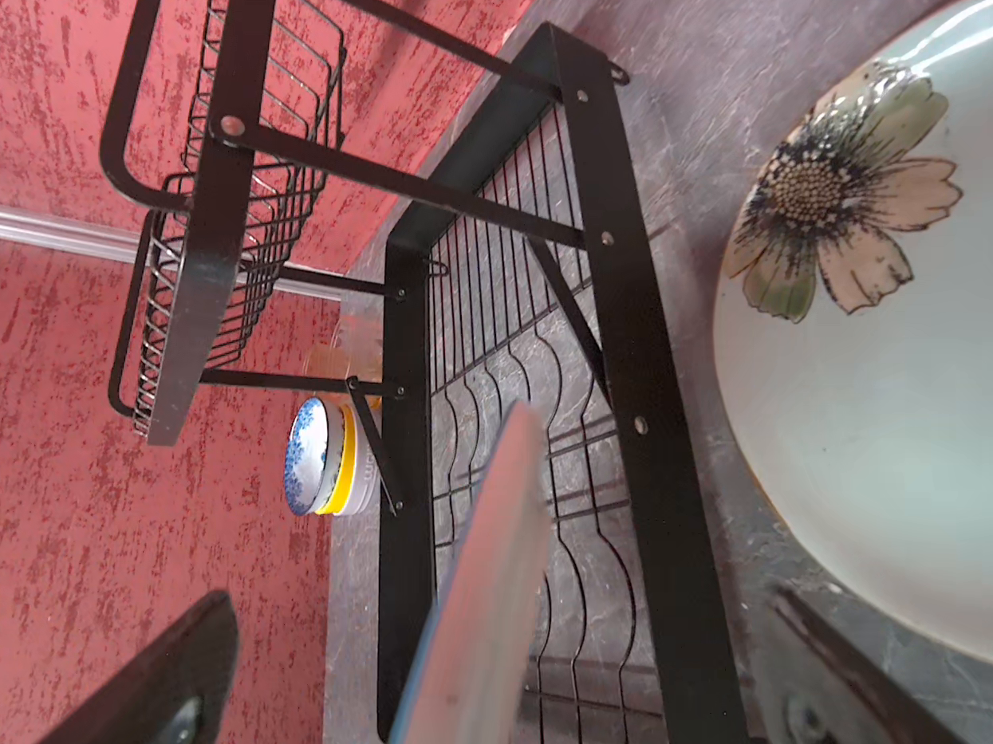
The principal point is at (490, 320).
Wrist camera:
(1) Relative to the gripper's fingertips, what are the x, y and z of the flower? Camera axes x right, y down, z forward; units cm.
Solution: [14.7, -10.0, 12.8]
